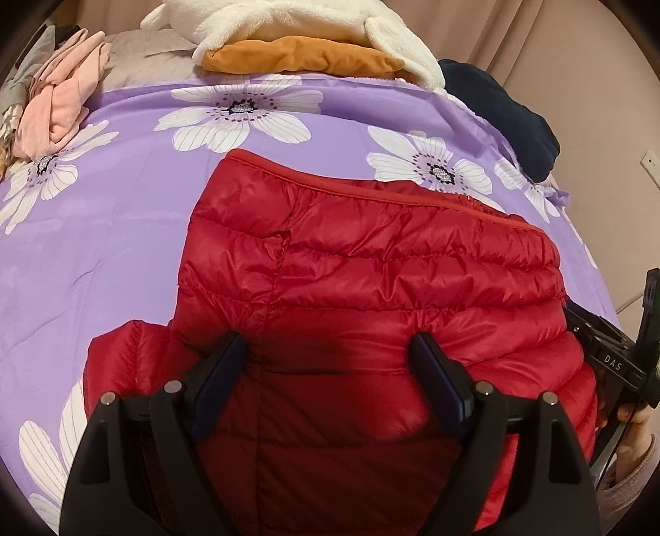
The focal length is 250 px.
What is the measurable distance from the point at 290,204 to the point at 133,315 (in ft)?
0.42

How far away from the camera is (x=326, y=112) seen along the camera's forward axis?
32.4cm

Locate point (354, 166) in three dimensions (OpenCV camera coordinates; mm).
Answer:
(28, -121, 275)

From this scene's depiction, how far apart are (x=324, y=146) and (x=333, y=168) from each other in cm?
4.5

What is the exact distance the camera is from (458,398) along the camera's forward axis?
0.07 m

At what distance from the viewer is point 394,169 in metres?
0.29

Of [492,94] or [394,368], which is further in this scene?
[492,94]

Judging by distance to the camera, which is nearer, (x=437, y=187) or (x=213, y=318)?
(x=213, y=318)

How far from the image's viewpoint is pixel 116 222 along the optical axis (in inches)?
6.39

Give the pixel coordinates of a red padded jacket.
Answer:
[371,264]

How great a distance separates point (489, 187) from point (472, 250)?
300 mm

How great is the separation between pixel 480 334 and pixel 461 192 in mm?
253

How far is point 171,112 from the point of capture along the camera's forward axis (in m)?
0.27

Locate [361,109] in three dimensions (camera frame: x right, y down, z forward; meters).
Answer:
(0.048, -0.246, 0.325)

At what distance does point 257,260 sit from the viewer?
12.8 centimetres

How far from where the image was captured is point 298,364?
0.370 ft

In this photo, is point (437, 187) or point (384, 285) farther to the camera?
point (437, 187)
